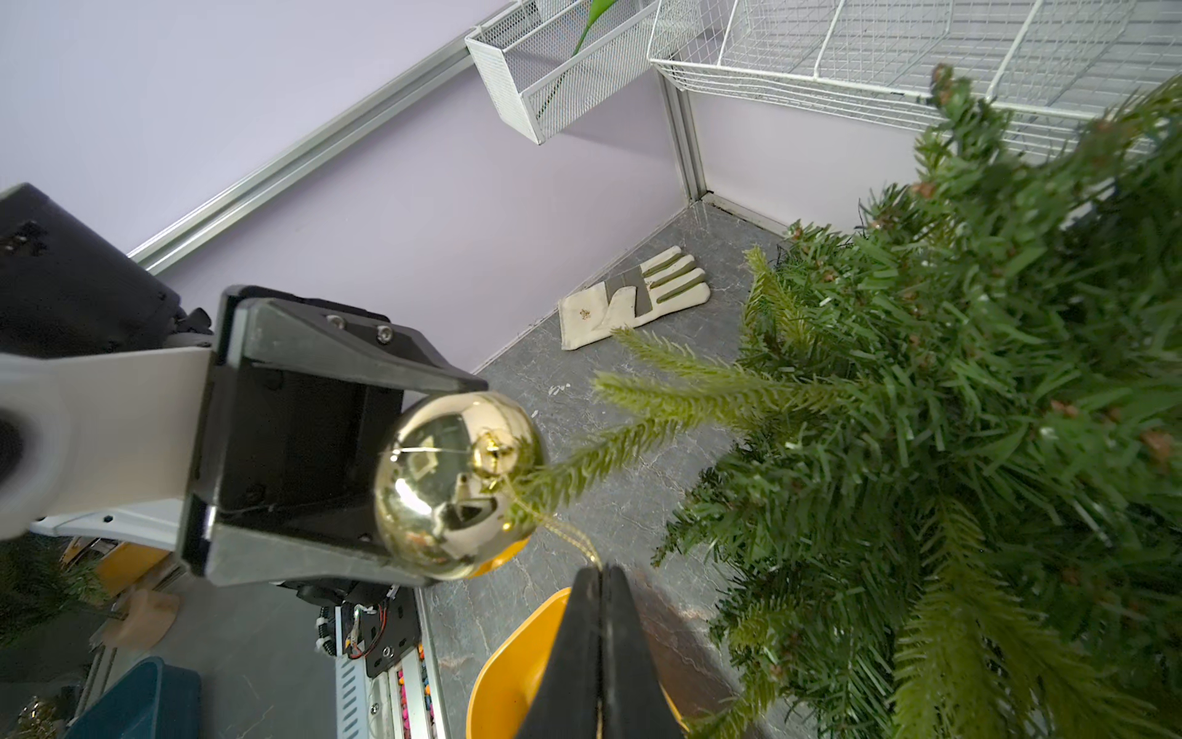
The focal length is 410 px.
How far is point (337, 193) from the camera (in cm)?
56.0
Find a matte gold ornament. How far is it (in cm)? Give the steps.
Location: (462, 450)
Edges: (376, 471), (514, 493)
Size in the image = sqrt((514 - 376)**2 + (493 - 471)**2) = 140 px
Actual size ~ 4.1 cm
Distance = focal length * actual size / size in the image = 410 * 4.1 / 140 = 12.0 cm
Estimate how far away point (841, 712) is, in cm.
18.9
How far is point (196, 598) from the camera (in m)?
0.69
